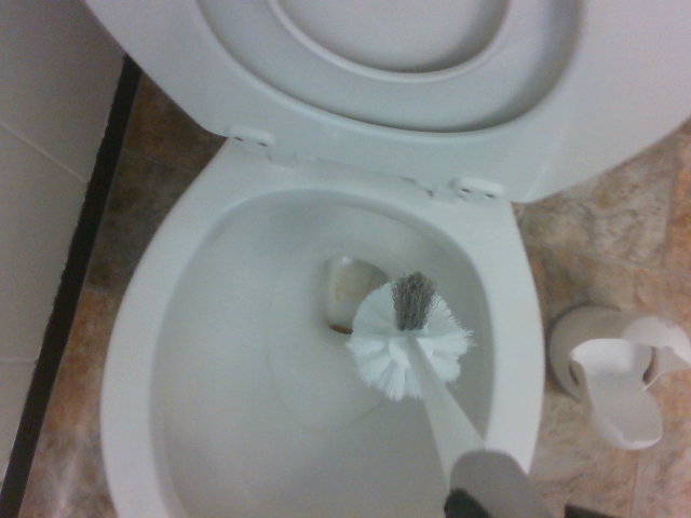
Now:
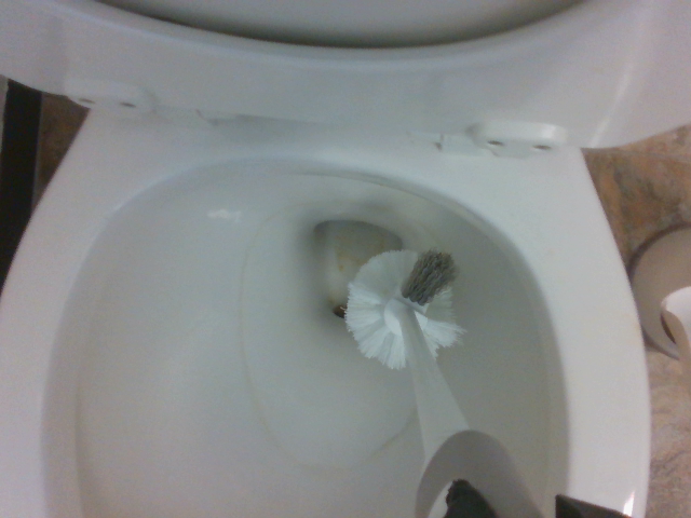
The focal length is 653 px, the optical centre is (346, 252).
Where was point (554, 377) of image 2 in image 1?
[486, 343]
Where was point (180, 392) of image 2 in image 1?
[225, 355]
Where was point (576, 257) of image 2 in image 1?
[505, 270]
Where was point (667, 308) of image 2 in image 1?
[574, 358]
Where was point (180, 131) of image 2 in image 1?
[277, 167]
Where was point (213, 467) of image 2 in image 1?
[239, 415]
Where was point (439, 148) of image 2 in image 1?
[431, 194]
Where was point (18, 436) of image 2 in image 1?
[140, 345]
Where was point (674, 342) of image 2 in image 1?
[578, 387]
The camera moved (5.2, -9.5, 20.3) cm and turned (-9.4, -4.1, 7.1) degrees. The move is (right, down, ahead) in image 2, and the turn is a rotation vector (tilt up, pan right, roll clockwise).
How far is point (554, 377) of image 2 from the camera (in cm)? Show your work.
Same point in image 1: (486, 343)
Lens distortion: small
Without the rotation = (486, 343) rotated by (9.4, 4.1, -7.1) degrees = (538, 215)
Parallax in y = 215 − 377 = -162 px
Pixels from centre = 215 − 252 = -37 px
Depth = (focal length × move down − pixels from centre × move ahead) / parallax = (653 × (-9.5) − (-37) × 20.3) / (-162) = (-6203.5 − (-751.1)) / (-162) = -5452.4 / (-162) = 33.7 cm
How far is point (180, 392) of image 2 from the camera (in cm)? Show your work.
Same point in image 1: (225, 355)
Lens distortion: small
Without the rotation = (225, 355) rotated by (9.4, 4.1, -7.1) degrees = (281, 258)
Parallax in y = 258 − 392 = -134 px
Pixels from centre = 258 − 252 = 6 px
Depth = (focal length × move down − pixels from centre × move ahead) / parallax = (653 × (-9.5) − 6 × 20.3) / (-134) = (-6203.5 − 121.8) / (-134) = -6325.3 / (-134) = 47.2 cm
